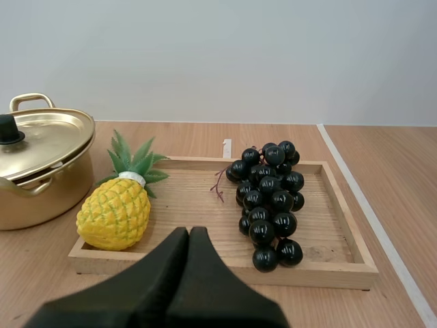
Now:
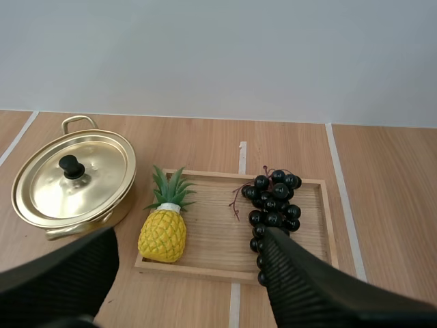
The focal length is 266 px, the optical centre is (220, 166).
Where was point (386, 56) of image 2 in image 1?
[371, 37]
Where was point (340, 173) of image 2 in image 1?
[342, 163]
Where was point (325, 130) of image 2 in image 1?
[317, 130]
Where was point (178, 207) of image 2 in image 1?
[142, 179]
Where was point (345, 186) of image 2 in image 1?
[351, 174]
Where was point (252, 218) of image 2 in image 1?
[240, 190]
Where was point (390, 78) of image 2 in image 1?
[378, 64]
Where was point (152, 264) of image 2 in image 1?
[96, 252]
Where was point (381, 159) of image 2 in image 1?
[385, 151]
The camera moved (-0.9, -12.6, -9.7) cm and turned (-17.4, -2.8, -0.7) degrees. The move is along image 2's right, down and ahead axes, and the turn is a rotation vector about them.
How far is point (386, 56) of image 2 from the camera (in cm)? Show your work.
Same point in image 1: (371, 37)
Lens distortion: small
With the camera's turn undone = (371, 37) rotated by (17.4, 2.8, 0.7) degrees = (431, -89)
Disparity in y = -89 - 56 = -145 px
Pixels from centre = -89 - 166 = -255 px
Depth = (focal length × move down - pixels from centre × move ahead) / disparity = (266 × (-12.6) - (-255) × (-9.7)) / (-145) = (-3351.6 - 2473.5) / (-145) = -5825.1 / (-145) = 40.2 cm
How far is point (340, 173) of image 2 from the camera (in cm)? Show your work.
Same point in image 1: (342, 163)
Lens distortion: small
With the camera's turn undone = (342, 163) rotated by (17.4, 2.8, 0.7) degrees = (366, 80)
Disparity in y = 80 - 173 = -93 px
Pixels from centre = 80 - 166 = -86 px
Depth = (focal length × move down - pixels from centre × move ahead) / disparity = (266 × (-12.6) - (-86) × (-9.7)) / (-93) = (-3351.6 - 834.2) / (-93) = -4185.8 / (-93) = 45.0 cm
